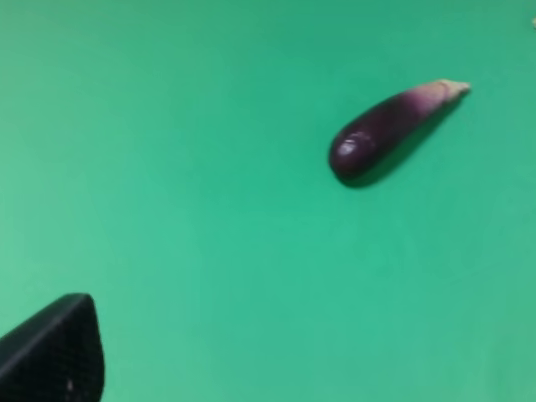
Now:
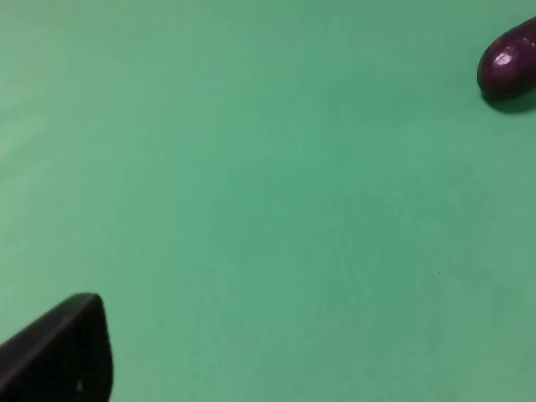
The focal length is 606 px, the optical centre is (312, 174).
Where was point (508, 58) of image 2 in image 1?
[349, 149]
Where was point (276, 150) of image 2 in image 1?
[165, 241]
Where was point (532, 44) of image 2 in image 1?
[366, 137]
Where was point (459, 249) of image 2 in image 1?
[321, 312]
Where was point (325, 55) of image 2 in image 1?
[202, 147]
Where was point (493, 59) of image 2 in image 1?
[337, 150]
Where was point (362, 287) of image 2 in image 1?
[245, 355]
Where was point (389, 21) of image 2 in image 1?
[255, 112]
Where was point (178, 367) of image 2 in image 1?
out of view
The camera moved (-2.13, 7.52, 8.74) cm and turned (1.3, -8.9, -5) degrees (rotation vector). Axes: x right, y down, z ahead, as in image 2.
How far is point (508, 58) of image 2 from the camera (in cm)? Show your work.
In image 1: (349, 149)
Lens distortion: small
Without the rotation = (349, 149) rotated by (-1.3, 8.9, 5) degrees = (446, 170)
Disparity in y = 170 - 58 = 112 px
Pixels from centre = 170 - 174 = -4 px
Depth = (focal length · move down - pixels from centre · move ahead) / disparity = (606 · 7.52 - (-4) · 8.74) / 112 = (4557.12 - (-34.96)) / 112 = 4592.08 / 112 = 41.0 cm
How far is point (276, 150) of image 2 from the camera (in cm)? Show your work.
In image 1: (165, 241)
Lens distortion: small
Without the rotation = (165, 241) rotated by (-1.3, 8.9, 5) degrees = (256, 244)
Disparity in y = 244 - 150 = 94 px
Pixels from centre = 244 - 174 = 70 px
Depth = (focal length · move down - pixels from centre · move ahead) / disparity = (606 · 7.52 - 70 · 8.74) / 94 = (4557.12 - 611.8) / 94 = 3945.32 / 94 = 42.0 cm
